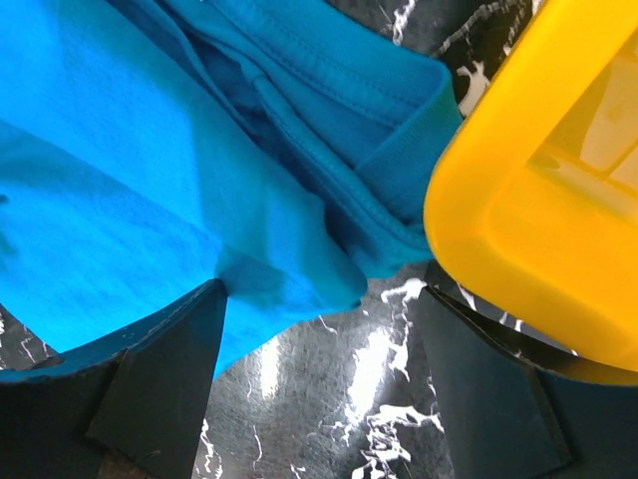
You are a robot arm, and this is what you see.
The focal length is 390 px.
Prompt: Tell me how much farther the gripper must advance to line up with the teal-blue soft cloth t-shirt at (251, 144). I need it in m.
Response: 0.013m more.

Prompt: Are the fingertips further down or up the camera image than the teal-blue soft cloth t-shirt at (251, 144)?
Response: The fingertips are further down in the camera image.

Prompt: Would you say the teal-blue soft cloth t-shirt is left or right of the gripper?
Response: Left, as far as I can tell.

